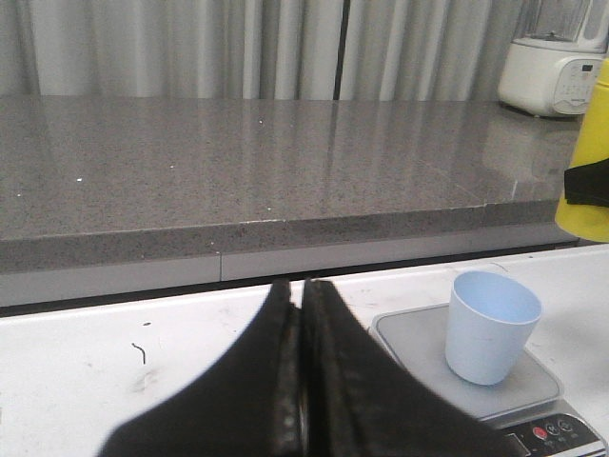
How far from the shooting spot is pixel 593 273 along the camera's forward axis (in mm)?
702

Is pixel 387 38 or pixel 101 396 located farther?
pixel 387 38

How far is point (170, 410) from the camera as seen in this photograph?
2.53 inches

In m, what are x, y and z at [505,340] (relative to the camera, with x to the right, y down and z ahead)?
(0.168, 0.111, 0.394)

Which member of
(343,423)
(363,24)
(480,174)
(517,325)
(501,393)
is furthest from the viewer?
(363,24)

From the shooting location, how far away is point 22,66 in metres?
1.018

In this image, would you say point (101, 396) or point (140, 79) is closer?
point (101, 396)

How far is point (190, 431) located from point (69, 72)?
1.128 m

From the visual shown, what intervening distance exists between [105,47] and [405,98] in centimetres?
76.7

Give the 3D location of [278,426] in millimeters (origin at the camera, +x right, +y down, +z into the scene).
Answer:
(-4, 30, 65)

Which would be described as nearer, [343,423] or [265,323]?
[343,423]

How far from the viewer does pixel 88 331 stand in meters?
0.507

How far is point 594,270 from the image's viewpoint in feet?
2.322

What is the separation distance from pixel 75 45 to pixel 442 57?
0.904 metres

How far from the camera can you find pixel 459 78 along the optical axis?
1.308m

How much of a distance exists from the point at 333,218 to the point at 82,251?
0.959 feet

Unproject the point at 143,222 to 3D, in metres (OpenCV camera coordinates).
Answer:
(-0.187, 0.017, 0.541)

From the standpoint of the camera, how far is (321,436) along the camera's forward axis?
8.2 cm

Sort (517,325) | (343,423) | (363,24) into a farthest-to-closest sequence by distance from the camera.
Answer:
(363,24), (517,325), (343,423)

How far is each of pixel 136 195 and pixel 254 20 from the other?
63.2 centimetres

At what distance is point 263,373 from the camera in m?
0.076

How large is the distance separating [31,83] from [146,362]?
83.3cm

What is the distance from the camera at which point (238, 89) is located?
3.776 feet
